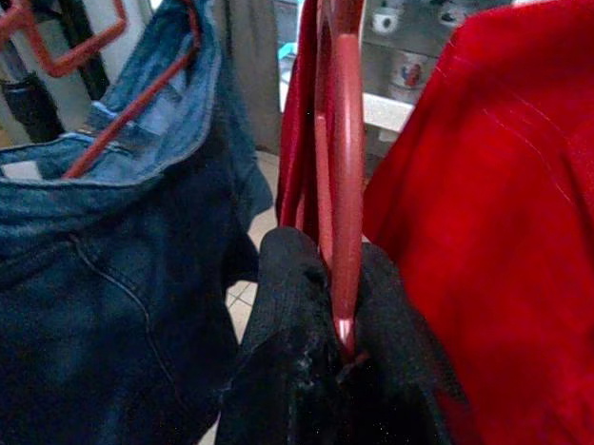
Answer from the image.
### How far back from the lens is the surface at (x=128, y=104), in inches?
Depth: 11.9 inches.

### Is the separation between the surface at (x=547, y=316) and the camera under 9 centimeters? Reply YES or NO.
NO

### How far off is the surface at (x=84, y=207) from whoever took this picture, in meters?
The camera is 0.177 meters from the surface at (x=84, y=207).

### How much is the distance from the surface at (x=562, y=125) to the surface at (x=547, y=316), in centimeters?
Looks like 9.4 centimeters.

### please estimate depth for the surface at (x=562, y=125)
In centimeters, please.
Depth: 18.1 centimeters.

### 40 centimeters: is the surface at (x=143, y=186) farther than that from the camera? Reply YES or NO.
NO

